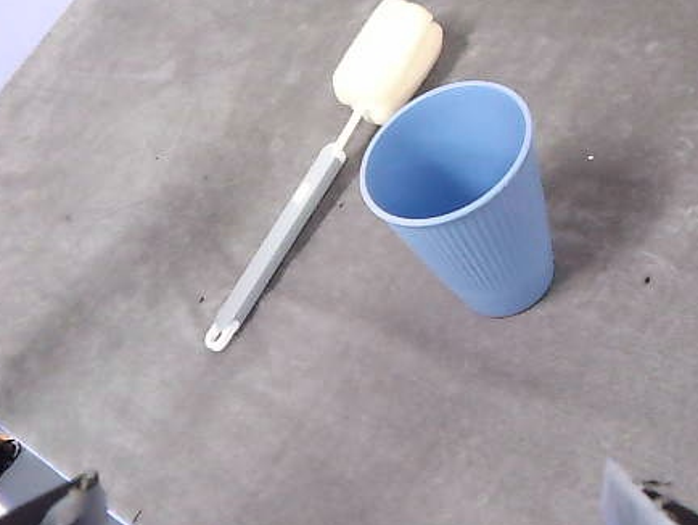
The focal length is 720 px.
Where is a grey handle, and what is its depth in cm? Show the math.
Position in the image: (250, 285)
Endpoints: (210, 348), (339, 146)
Size in the image = √((339 − 210)² + (348 − 146)²) = 240 px
Actual size ≈ 16.7 cm
Distance = focal length × actual size / size in the image = 720 × 16.7 / 240 = 50.1 cm
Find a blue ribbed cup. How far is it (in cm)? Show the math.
Position in the image: (451, 177)
Endpoints: (436, 89), (470, 307)
Size in the image = √((470 − 436)² + (307 − 89)²) = 221 px
Actual size ≈ 11.3 cm
Distance = focal length × actual size / size in the image = 720 × 11.3 / 221 = 36.8 cm
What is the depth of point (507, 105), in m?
0.33
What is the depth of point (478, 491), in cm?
36.5
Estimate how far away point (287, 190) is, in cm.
53.4
